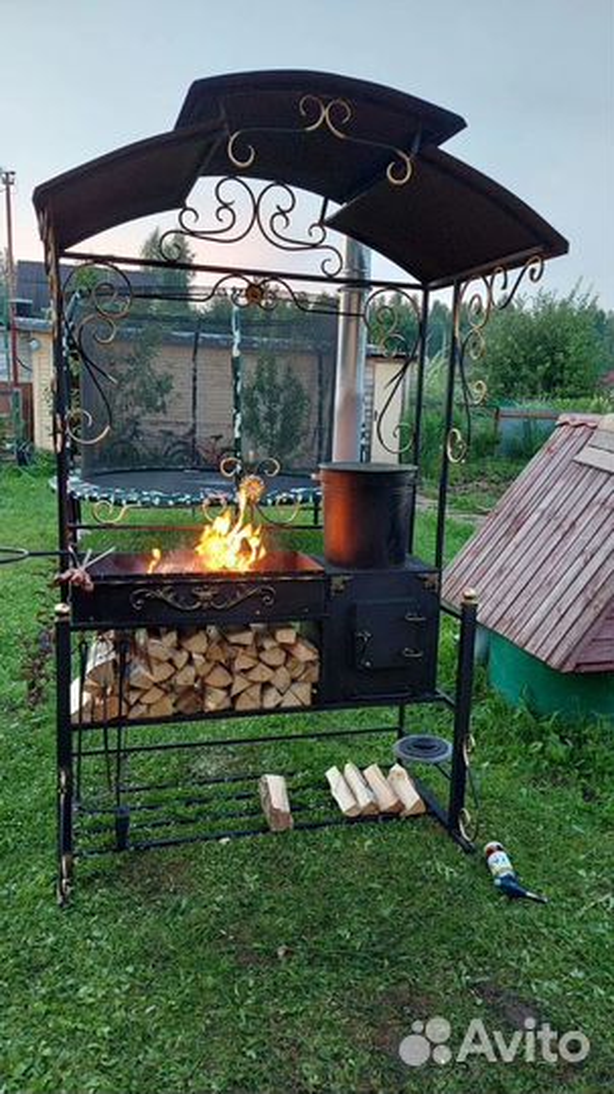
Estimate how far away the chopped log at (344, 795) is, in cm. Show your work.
Edge pixels: (329, 768), (355, 817)
Real size ≈ 19.8 cm
Size in pixels = √((355 - 329)² + (817 - 768)²) = 55 px
Focal length ≈ 770 px
Distance from the camera = focal length · real size / size in pixels = 770 · 19.8 / 55 = 277.2 cm
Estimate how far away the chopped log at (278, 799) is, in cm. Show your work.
Edge pixels: (270, 773), (280, 832)
Real size ≈ 20.2 cm
Size in pixels = √((280 - 270)² + (832 - 773)²) = 60 px
Distance from the camera = focal length · real size / size in pixels = 770 · 20.2 / 60 = 259.2 cm
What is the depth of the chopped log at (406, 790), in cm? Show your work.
Edge pixels: (394, 764), (416, 816)
Real size ≈ 19.8 cm
Size in pixels = √((416 - 394)² + (816 - 764)²) = 56 px
Distance from the camera = focal length · real size / size in pixels = 770 · 19.8 / 56 = 272.2 cm
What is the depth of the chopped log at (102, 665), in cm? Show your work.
Edge pixels: (103, 637), (100, 687)
Real size ≈ 15.8 cm
Size in pixels = √((103 - 100)² + (687 - 637)²) = 50 px
Distance from the camera = focal length · real size / size in pixels = 770 · 15.8 / 50 = 243.3 cm
